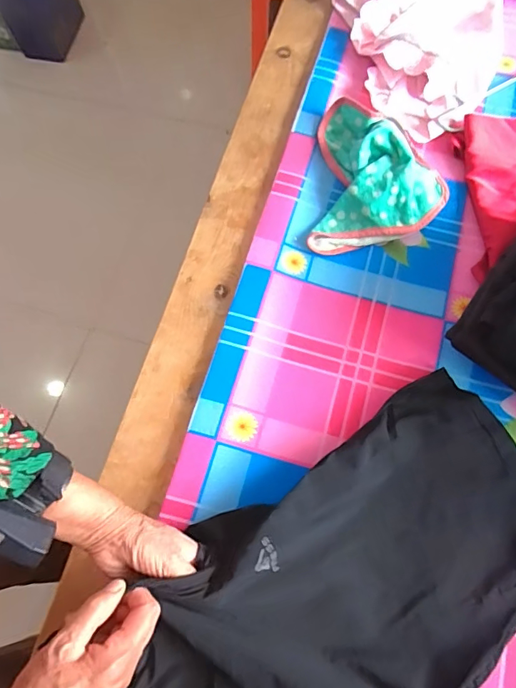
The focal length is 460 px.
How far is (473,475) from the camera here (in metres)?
0.526

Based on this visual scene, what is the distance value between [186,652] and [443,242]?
0.599 meters

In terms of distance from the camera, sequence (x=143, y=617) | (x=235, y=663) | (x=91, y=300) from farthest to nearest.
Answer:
1. (x=91, y=300)
2. (x=235, y=663)
3. (x=143, y=617)

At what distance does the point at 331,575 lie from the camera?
18.99 inches

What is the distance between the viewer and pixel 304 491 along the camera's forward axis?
0.489 metres

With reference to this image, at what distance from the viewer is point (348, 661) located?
0.458 meters

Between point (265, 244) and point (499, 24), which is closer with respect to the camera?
point (265, 244)

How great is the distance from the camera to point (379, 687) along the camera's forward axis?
451mm

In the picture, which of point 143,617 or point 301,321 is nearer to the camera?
point 143,617

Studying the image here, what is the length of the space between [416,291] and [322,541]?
0.357m

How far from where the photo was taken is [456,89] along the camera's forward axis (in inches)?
28.10

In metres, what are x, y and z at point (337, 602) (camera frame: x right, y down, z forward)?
(0.087, 0.277, 0.477)

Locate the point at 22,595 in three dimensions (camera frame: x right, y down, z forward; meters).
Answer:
(-0.565, 0.615, 1.166)

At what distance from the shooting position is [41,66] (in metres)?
1.737

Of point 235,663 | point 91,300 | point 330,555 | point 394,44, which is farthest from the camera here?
point 91,300

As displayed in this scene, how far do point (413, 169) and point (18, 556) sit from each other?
0.653m

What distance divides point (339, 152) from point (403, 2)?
310 millimetres

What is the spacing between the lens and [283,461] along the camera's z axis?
0.550 meters

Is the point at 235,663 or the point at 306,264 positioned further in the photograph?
the point at 306,264

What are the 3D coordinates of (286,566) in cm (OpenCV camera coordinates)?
(3.2, 23.1, 46.6)

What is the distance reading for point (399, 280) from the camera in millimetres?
636

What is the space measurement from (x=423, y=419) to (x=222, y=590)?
0.962 ft

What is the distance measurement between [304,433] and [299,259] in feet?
0.800
